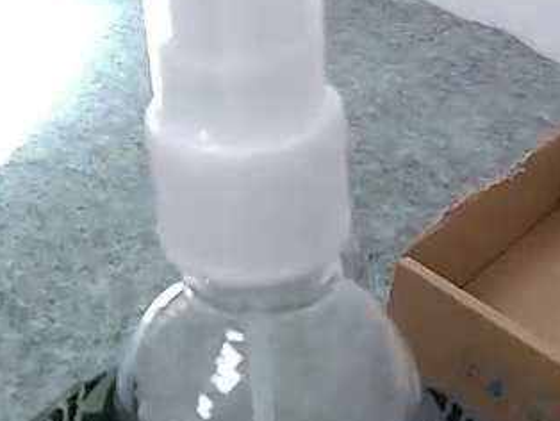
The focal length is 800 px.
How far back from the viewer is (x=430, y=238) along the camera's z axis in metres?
0.29

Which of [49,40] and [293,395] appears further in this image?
[49,40]

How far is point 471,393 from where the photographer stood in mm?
286

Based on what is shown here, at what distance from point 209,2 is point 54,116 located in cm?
34.6

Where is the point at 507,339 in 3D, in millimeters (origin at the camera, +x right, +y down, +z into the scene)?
(74, 42, 261)

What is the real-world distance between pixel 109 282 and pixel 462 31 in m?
0.31

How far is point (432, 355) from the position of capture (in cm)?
29.3

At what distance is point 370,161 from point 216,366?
307mm

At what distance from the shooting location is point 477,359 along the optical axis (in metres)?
0.28

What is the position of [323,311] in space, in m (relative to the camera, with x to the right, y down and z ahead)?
(0.006, 0.013, 0.103)

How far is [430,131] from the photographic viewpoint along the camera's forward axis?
428 mm

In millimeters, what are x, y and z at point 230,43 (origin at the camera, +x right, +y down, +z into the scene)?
(-5, -17, 83)

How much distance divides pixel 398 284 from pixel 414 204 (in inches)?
3.87

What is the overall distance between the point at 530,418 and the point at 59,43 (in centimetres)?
33.4

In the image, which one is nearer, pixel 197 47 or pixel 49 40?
pixel 197 47

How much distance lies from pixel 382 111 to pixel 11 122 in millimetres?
194

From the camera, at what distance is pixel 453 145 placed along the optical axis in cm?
41.9

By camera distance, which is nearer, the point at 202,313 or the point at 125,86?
the point at 202,313

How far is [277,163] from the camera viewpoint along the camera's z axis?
88 millimetres

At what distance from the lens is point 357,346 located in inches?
4.17

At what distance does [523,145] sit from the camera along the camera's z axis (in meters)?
0.43
